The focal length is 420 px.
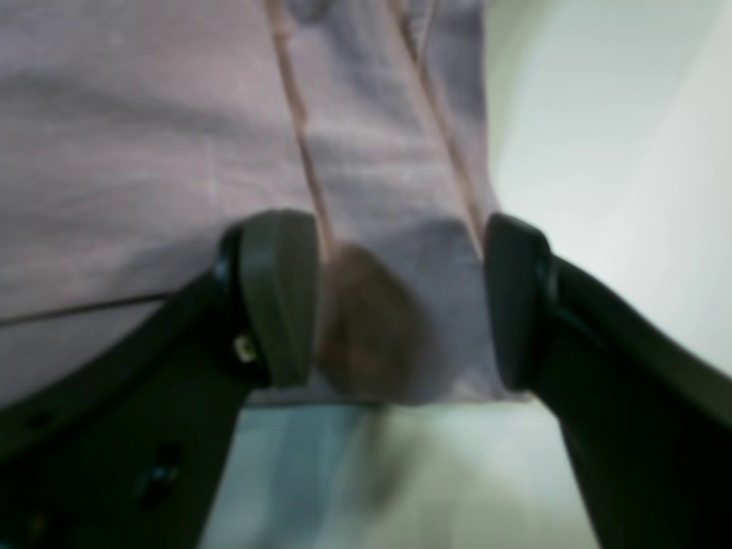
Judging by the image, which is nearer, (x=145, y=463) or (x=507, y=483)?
(x=145, y=463)

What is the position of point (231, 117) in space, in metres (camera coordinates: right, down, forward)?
(-0.036, -0.043, 0.117)

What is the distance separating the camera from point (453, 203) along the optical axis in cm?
11.4

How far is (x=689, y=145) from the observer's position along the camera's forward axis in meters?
0.147

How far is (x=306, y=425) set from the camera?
0.430 feet

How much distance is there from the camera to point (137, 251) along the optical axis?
0.373ft

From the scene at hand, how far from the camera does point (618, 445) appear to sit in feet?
0.212

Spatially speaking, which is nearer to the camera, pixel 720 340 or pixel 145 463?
pixel 145 463

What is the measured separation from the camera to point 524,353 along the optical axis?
0.275 feet

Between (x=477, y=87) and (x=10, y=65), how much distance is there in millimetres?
124

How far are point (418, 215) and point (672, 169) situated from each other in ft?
0.350

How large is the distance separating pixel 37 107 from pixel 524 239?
126 millimetres

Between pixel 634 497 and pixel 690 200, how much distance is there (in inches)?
5.19

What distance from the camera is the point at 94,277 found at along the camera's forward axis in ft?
0.371

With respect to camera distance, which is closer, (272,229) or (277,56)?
(272,229)

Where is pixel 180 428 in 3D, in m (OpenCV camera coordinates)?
(-0.032, 0.026, 0.074)

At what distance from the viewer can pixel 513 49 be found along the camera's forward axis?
0.465ft

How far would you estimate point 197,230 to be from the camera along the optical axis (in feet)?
0.376

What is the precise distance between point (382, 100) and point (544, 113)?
6.3 centimetres

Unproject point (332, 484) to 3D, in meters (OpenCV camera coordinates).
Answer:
(-0.010, 0.066, 0.132)

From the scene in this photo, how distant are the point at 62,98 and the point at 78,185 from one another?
0.076ft
